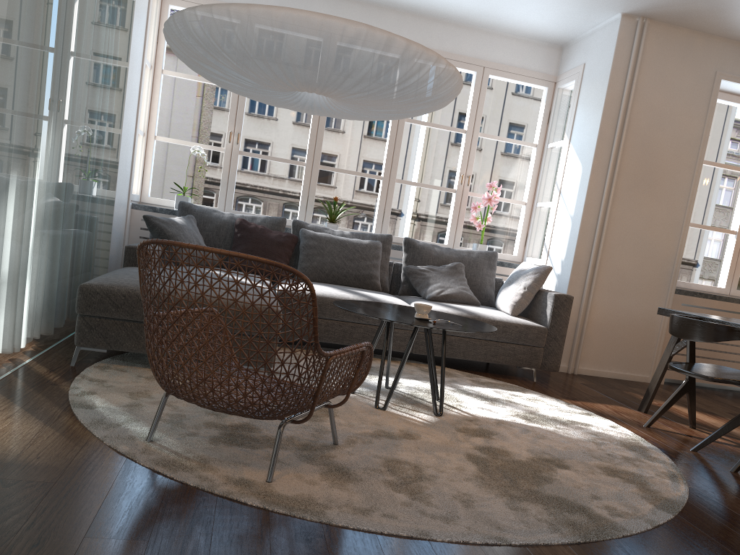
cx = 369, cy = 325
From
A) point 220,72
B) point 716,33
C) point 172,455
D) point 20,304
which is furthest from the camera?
point 716,33

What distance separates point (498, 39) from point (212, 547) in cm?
532

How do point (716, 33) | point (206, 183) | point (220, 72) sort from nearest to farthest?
1. point (220, 72)
2. point (716, 33)
3. point (206, 183)

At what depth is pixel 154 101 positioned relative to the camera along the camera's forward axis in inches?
206

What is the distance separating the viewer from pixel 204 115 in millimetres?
58349

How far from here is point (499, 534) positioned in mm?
1910

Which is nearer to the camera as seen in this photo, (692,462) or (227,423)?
(227,423)

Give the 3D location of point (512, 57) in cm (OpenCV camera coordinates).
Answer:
(127, -239, 570)

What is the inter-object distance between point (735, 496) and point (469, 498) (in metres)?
1.29

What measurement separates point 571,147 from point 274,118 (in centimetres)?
5725

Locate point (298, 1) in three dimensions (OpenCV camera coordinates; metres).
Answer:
(-0.59, -2.69, 5.31)

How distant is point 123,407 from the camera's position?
2.54 m

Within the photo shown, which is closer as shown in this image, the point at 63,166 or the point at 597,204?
the point at 63,166

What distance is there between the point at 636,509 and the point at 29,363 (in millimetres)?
2690

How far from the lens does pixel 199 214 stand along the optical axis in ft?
15.9

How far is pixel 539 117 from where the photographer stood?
110 ft

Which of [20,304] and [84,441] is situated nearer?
[84,441]

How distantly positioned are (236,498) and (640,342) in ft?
14.2

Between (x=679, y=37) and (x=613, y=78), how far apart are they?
63 centimetres

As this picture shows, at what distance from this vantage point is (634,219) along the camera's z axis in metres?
5.12

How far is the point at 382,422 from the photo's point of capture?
9.48ft

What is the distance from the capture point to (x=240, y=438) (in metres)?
2.39

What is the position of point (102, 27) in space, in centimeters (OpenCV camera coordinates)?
(-148, -165, 354)
